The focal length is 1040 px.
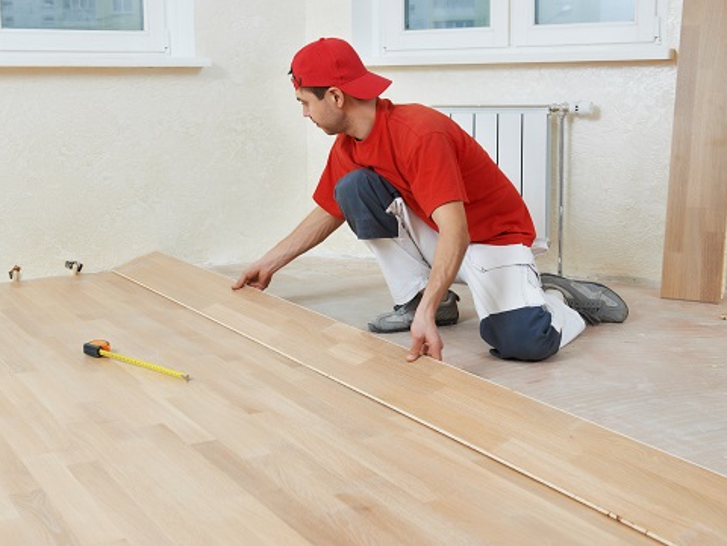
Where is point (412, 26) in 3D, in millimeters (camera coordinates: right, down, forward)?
(222, -1114, 4721)

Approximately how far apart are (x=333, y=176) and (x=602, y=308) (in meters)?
1.01

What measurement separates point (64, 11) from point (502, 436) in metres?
3.04

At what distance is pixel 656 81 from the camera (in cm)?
412

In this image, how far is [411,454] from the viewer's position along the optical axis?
2239 mm

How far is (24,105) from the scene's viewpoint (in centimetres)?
424

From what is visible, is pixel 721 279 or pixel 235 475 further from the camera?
pixel 721 279

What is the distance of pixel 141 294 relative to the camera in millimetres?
3927

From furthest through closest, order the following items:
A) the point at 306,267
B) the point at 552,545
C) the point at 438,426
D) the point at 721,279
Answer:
1. the point at 306,267
2. the point at 721,279
3. the point at 438,426
4. the point at 552,545

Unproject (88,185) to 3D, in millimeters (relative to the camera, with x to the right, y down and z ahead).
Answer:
(-1182, -375, 4439)

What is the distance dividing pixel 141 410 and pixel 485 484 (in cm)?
91

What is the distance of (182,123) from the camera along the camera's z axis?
4640 mm

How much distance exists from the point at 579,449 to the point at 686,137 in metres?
2.10

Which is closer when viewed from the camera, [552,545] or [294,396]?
[552,545]

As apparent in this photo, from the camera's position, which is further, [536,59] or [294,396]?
[536,59]

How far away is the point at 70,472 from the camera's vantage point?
212cm

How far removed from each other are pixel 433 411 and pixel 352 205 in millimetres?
1041

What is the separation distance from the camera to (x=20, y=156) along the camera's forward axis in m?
4.26

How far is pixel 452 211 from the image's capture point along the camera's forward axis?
9.29 feet

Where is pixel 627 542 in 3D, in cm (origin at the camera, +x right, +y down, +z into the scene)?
(46, 47, 182)

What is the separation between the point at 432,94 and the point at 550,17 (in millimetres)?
594

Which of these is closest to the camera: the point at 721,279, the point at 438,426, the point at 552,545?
the point at 552,545

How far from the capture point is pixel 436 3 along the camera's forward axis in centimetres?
465
